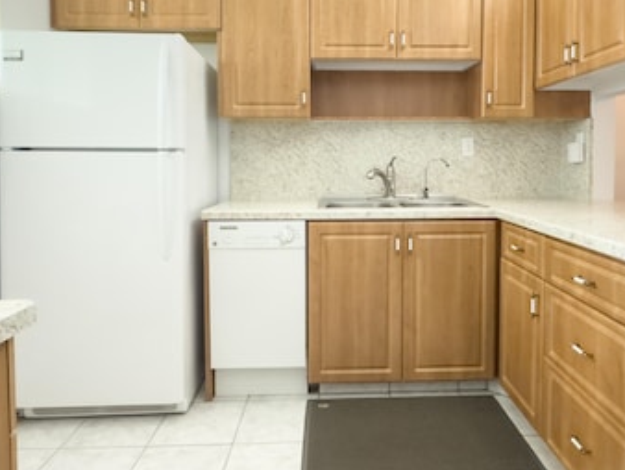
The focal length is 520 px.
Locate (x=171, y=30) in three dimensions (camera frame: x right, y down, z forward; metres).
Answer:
(-0.74, -1.08, 2.71)

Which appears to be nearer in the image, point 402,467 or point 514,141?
point 402,467

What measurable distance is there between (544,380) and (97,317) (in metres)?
1.86

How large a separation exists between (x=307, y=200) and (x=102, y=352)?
1.28 m

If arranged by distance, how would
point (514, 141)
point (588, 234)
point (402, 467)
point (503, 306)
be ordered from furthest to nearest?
point (514, 141), point (503, 306), point (402, 467), point (588, 234)

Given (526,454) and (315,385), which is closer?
(526,454)

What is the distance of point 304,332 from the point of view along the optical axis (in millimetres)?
2611

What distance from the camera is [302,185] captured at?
10.2ft

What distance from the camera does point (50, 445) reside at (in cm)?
234

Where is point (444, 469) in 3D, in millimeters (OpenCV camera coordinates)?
(504, 862, 2047)

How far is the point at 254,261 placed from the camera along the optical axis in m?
2.56

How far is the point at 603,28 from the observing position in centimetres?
195

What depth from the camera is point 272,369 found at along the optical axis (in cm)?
271

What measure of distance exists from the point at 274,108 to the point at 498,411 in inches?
71.9

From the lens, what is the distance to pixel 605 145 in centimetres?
274

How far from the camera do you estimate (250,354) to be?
263cm

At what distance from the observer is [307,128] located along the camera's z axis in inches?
120

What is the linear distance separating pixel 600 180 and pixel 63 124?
268 cm

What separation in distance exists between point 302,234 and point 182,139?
0.70 metres

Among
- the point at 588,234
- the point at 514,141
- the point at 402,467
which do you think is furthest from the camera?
the point at 514,141

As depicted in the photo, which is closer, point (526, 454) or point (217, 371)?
point (526, 454)

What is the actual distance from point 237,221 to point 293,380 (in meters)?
0.85

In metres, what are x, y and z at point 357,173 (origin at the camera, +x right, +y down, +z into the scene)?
(0.28, -0.38, 3.09)
